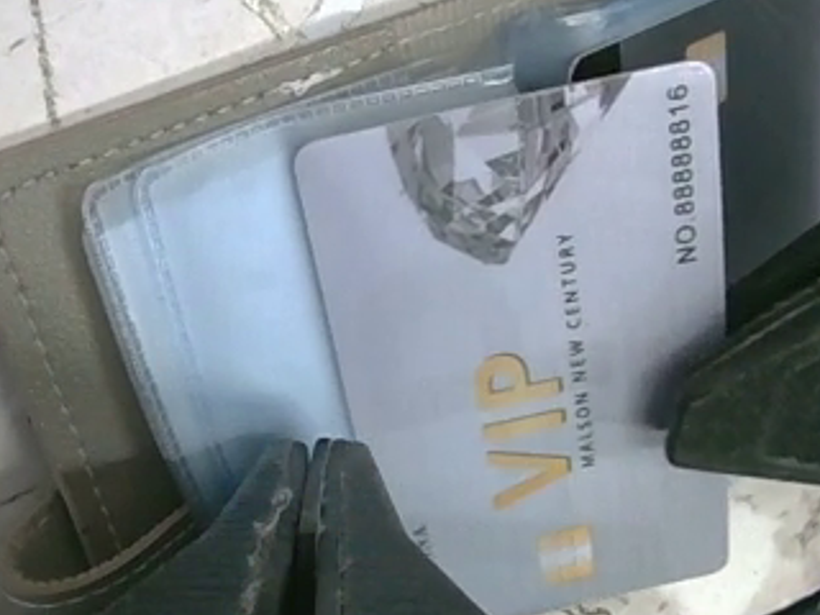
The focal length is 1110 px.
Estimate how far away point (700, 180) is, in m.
0.143
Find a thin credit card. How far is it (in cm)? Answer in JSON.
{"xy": [516, 219], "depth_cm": 14.1}
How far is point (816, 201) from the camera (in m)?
0.198
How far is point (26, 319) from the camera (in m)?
0.129
